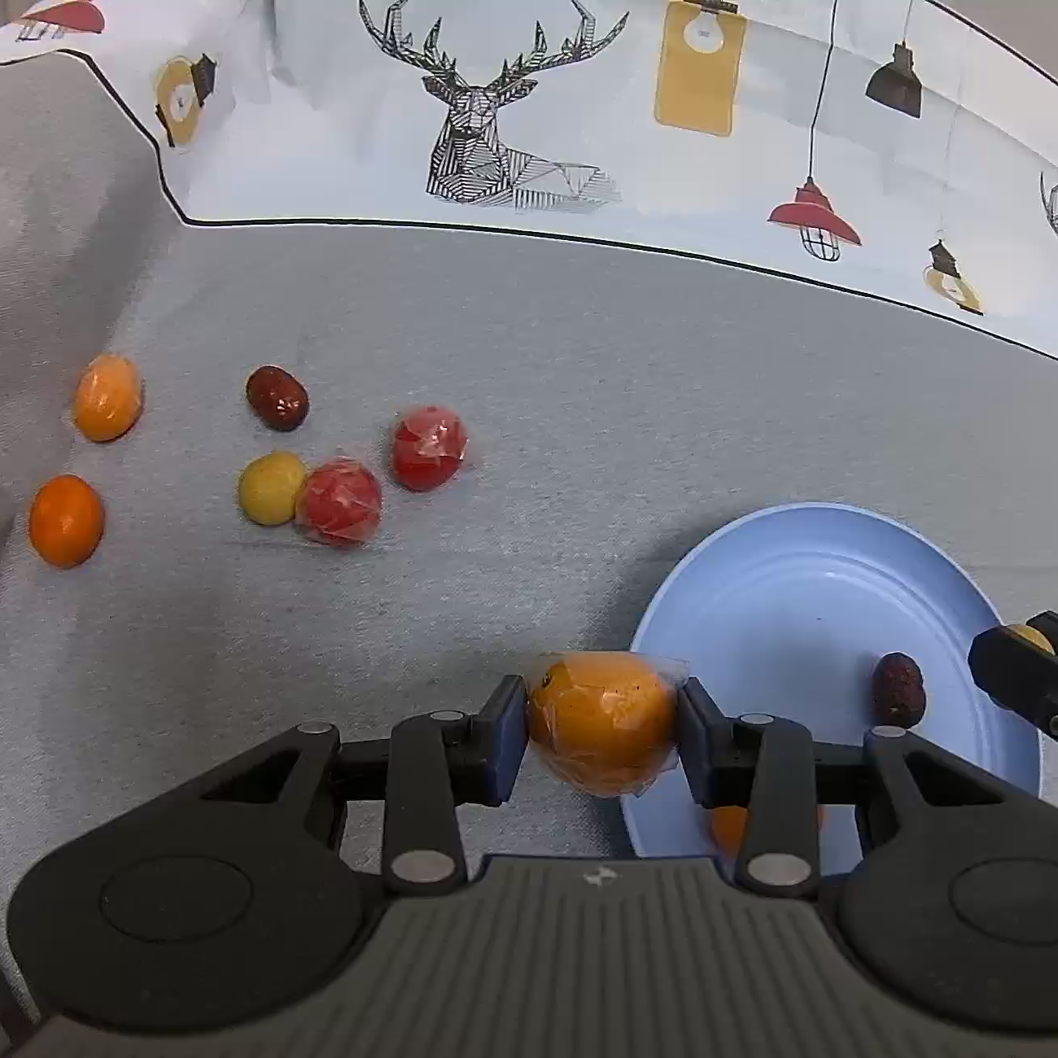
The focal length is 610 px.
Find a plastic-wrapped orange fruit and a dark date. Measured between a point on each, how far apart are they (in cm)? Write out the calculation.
Plastic-wrapped orange fruit: pixel (604, 732), depth ~ 12.7 cm
Dark date: pixel (275, 396), depth ~ 21.7 cm
Gap across the image ~ 16.9 cm
Depth gap = 21.7 - 12.7 = 9.0 cm
Distance = sqrt(gap across the image**2 + depth gap**2) = sqrt(16.9**2 + 9.0**2) = 19.1 cm
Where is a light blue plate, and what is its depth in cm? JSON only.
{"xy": [825, 588], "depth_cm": 24.6}
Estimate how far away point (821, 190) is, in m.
0.38
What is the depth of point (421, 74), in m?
0.31
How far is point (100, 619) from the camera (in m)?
0.17
